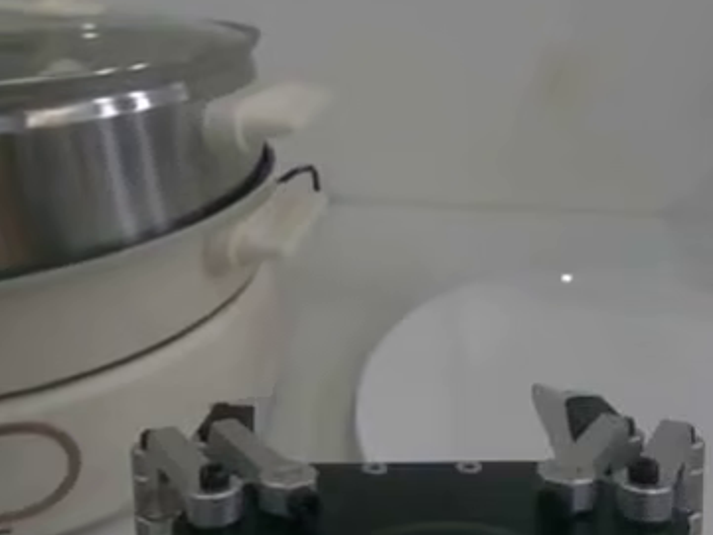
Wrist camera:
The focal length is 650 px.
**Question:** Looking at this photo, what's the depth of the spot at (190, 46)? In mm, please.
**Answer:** 311 mm

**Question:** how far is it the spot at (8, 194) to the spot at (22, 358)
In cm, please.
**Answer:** 7.3 cm

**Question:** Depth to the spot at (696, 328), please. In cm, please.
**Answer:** 45.5 cm

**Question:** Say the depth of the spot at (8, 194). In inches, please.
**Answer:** 9.8 in

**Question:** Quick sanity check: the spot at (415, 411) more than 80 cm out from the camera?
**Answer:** no

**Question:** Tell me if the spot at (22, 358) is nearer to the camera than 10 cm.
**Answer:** no

